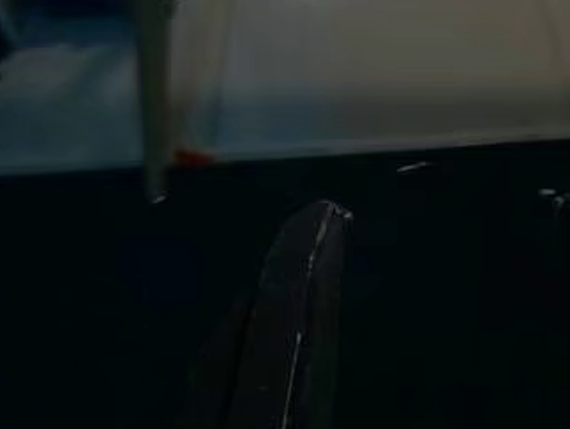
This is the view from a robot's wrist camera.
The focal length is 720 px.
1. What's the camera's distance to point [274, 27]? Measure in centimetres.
119.2 cm.
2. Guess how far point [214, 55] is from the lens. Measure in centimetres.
116.8 cm.
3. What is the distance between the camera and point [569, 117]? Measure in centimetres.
102.2 cm.
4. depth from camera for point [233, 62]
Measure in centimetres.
115.6 cm.
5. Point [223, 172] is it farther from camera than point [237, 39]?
Nope.
